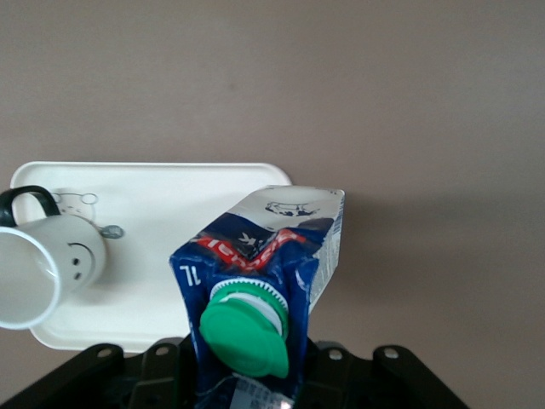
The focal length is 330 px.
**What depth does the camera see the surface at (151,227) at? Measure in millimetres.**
368 mm

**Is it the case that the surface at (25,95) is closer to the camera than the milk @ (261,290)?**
no

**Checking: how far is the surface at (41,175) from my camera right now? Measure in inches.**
14.3 in

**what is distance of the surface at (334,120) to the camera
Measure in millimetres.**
341 mm

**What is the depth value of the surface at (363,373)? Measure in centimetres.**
10.3 cm

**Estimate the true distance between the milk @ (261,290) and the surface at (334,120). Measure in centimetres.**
26.5 cm

